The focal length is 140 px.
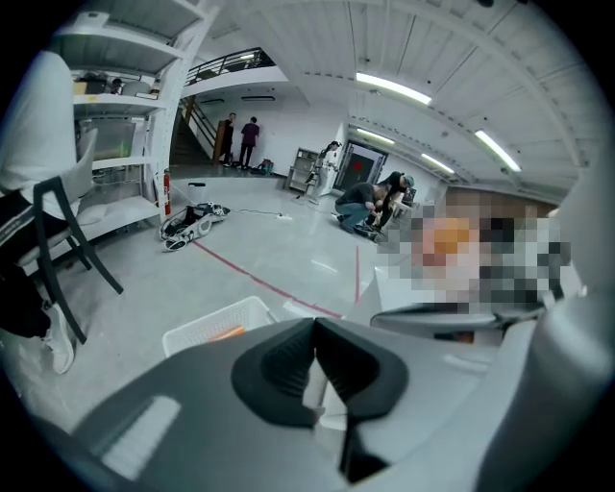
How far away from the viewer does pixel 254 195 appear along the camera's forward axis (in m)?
2.490

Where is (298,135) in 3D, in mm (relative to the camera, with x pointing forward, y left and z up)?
(3543, 386, 3136)

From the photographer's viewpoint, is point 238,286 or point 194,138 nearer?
point 238,286

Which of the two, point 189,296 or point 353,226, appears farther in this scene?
point 353,226

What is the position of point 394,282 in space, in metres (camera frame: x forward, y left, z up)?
(0.478, -0.299, -0.131)

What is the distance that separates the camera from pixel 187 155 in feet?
8.679

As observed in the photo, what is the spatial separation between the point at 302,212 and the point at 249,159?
3185mm

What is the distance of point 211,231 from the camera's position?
1.139 m

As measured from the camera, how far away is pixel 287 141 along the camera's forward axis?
366.2cm

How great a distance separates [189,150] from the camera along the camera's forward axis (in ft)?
8.929

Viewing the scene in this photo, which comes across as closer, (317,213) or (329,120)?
(317,213)

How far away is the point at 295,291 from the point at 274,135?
182.49 inches

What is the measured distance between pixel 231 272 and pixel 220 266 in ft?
0.288

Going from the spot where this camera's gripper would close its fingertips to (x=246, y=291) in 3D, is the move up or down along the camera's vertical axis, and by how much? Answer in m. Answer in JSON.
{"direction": "down", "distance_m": 0.202}

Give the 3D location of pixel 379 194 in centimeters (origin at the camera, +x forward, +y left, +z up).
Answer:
(200.0, -100.7, 77.3)

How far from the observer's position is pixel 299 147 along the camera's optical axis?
3.677 metres

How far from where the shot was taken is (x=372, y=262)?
154.7cm

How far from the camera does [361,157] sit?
5.663 metres

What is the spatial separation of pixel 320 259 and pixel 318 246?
24.8 cm

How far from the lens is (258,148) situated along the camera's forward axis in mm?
3876

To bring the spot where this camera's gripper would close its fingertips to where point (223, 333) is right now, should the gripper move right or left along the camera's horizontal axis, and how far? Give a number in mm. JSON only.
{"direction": "left", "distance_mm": 345}

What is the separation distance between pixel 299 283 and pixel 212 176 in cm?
217.5

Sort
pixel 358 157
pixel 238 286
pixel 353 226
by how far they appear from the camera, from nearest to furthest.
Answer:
1. pixel 238 286
2. pixel 353 226
3. pixel 358 157

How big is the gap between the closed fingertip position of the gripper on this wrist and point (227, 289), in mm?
791

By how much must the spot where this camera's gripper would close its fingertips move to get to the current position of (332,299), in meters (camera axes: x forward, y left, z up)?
(0.791, -0.122, -0.292)

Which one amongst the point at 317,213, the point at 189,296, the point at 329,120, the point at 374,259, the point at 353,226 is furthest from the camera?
the point at 329,120

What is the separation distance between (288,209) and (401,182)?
1.958m
